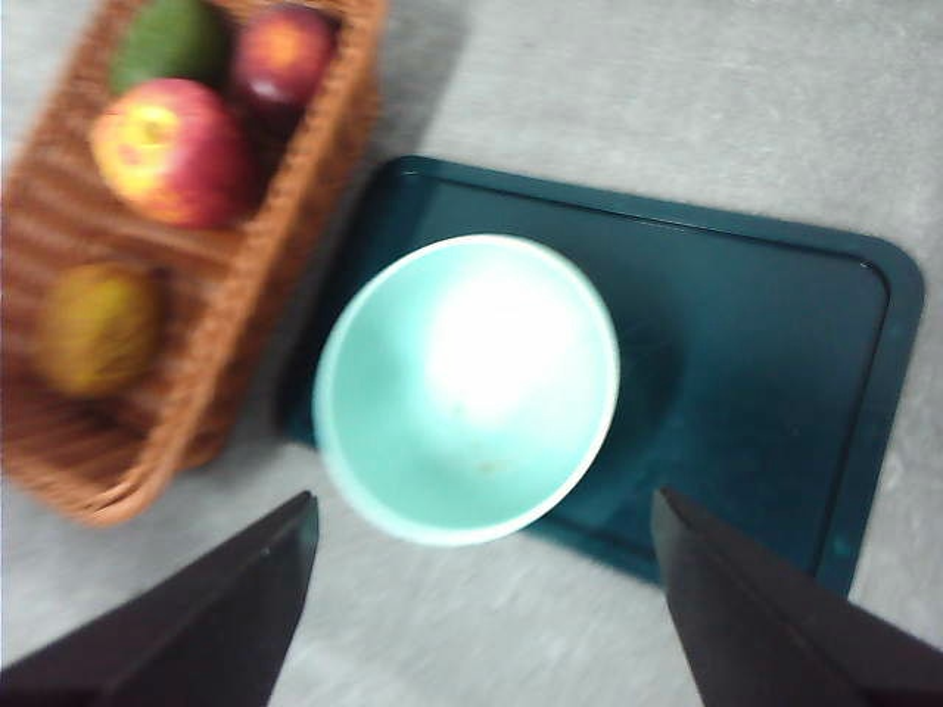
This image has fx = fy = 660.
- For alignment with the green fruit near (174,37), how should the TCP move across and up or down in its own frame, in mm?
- 162mm left and 99mm up
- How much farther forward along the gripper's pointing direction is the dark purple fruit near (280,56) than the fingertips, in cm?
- 24.6cm
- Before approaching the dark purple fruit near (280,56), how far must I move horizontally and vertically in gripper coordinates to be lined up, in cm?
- 9.8cm left and 8.8cm up
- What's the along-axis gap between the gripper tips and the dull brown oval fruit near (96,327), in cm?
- 20.2cm
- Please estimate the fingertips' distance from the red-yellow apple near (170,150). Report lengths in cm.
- 27.6cm
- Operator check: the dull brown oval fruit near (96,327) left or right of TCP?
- left
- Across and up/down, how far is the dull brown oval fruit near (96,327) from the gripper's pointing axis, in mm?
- 188mm left and 34mm down
